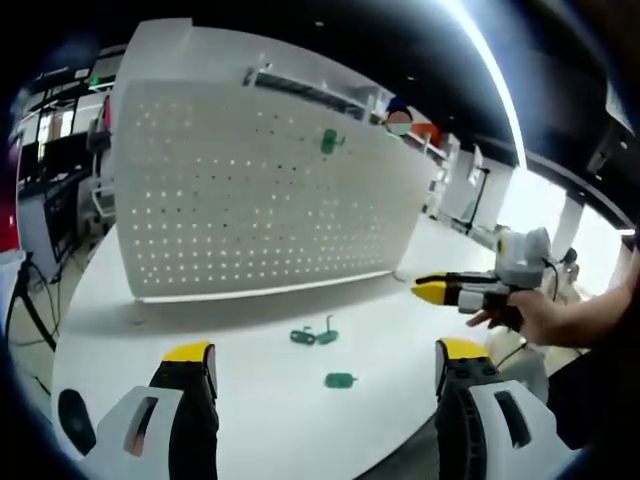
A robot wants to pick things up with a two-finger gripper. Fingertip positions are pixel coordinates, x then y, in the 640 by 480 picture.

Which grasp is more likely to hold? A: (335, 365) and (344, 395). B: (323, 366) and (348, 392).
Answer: A

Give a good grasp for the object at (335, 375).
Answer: [[338, 369], [338, 391]]

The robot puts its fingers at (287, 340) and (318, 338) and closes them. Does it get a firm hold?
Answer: No

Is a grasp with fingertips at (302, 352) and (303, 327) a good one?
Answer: Yes

